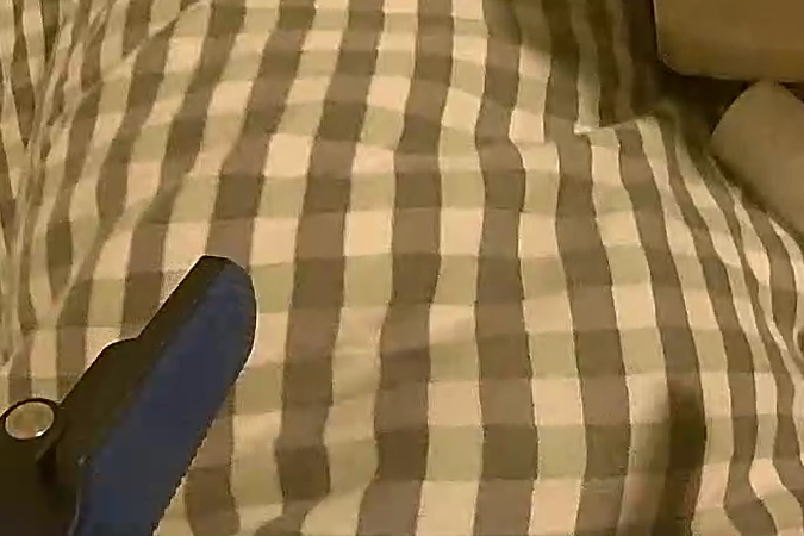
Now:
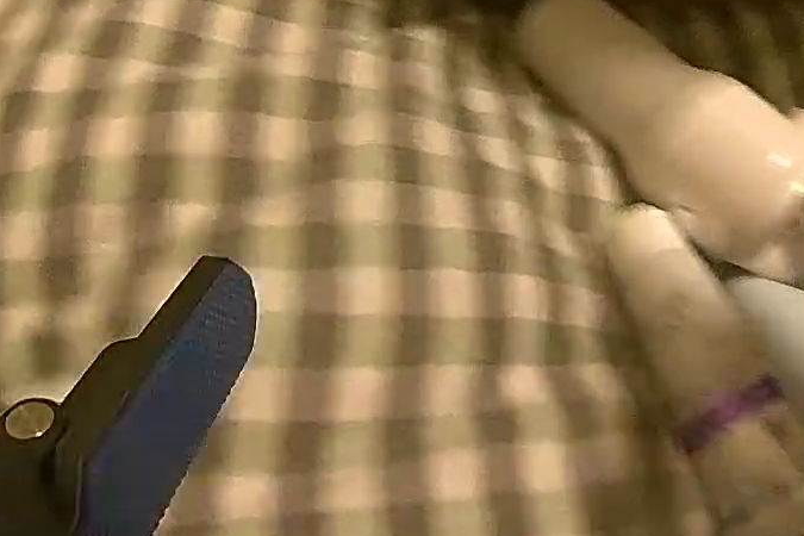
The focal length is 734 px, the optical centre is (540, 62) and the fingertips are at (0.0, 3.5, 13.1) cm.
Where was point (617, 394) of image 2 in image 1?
out of view
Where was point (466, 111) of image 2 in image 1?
[692, 207]
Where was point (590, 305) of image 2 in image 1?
out of view
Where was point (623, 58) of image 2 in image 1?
out of view
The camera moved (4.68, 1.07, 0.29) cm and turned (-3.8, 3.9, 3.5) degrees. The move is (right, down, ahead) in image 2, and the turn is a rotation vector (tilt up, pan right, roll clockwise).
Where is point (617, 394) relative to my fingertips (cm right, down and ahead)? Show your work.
In image 1: out of view, so can't triangulate
Estimated depth ≈ 15.0 cm
Right of the camera ≈ 1.7 cm
Down from the camera ≈ 7.4 cm
From the fingertips = (right, down, depth) - fingertips = (1.7, 7.4, 15.0) - (0.0, 3.5, 13.1) = (1.7, 3.9, 1.9) cm
Between the fingers? no
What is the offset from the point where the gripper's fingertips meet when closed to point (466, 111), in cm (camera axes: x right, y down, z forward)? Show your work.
In image 1: (692, 207)
Lens distortion: small
With the camera's turn undone = (692, 207) rotated by (3.8, -3.9, -3.5) degrees = (646, 148)
Shift in x = 646 - 466 = 180 px
Pixels from centre = 646 - 540 = 106 px
Depth = (focal length * move right - pixels from centre * move ahead) / shift = (734 * 4.68 - 106 * 0.29) / 180 = (3435.12 - 30.74) / 180 = 3404.38 / 180 = 18.9 cm
Right of the camera = (x - centre x) * depth / focal length = (466 - 540) * 18.9 / 734 = -1.9 cm
Down from the camera = (y - centre y) * depth / focal length = (111 - 62) * 18.9 / 734 = 1.3 cm
From the fingertips = (right, down, depth) - fingertips = (-1.9, 1.3, 18.9) - (0.0, 3.5, 13.1) = (-1.9, -2.2, 5.8) cm
Between the fingers? no
